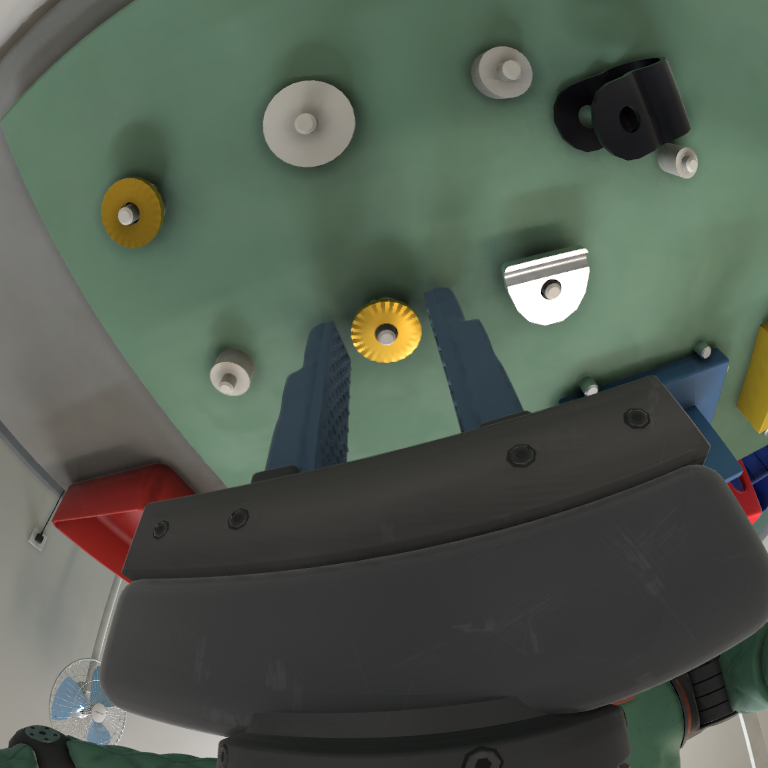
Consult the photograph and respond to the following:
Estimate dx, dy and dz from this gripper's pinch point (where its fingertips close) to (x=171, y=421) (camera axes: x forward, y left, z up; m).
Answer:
(0.056, 0.124, -0.044)

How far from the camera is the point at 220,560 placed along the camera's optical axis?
0.060m

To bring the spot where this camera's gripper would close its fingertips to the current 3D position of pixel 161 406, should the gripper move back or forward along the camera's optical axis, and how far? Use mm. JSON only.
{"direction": "forward", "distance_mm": 30}

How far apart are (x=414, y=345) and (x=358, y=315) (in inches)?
0.98

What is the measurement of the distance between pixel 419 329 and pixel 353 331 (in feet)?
0.081

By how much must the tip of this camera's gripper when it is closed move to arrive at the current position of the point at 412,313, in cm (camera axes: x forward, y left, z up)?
(-0.8, -1.0, 0.4)

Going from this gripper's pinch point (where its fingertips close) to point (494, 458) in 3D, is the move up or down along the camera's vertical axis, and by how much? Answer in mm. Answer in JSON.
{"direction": "down", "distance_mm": 34}

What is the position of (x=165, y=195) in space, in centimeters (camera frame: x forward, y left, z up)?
(12.1, 8.1, 7.0)

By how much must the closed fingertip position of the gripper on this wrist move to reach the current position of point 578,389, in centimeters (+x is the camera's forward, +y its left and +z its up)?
(3.5, -9.9, -2.5)

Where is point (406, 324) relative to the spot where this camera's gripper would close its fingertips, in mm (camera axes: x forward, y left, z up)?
(-5, -8, 0)

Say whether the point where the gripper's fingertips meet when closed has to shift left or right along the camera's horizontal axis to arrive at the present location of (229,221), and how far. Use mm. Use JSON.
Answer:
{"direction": "left", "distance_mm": 57}

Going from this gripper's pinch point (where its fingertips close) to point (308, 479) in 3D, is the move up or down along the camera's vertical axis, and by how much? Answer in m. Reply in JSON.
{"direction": "down", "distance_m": 0.039}

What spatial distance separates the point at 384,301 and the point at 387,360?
2.5cm

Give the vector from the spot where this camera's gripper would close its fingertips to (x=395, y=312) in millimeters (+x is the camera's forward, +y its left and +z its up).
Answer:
(-9, -4, 4)

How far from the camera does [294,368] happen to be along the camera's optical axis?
0.171m

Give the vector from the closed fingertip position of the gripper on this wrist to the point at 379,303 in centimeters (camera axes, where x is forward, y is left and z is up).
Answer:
(-1.1, 0.2, 0.7)

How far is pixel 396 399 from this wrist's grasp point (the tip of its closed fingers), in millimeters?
44

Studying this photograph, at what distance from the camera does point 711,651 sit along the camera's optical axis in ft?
0.091

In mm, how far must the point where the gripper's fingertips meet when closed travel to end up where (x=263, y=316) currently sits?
50

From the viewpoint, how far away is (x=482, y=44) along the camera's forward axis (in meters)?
0.095
